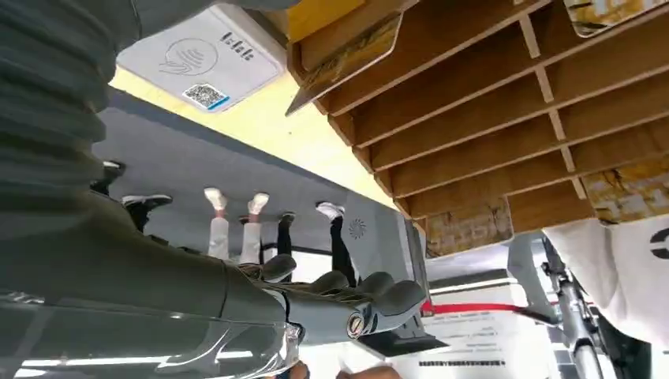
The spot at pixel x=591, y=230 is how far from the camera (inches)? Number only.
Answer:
29.5
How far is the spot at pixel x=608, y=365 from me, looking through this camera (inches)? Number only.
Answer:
62.8
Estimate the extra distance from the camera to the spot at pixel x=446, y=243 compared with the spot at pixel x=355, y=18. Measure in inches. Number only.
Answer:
2.0
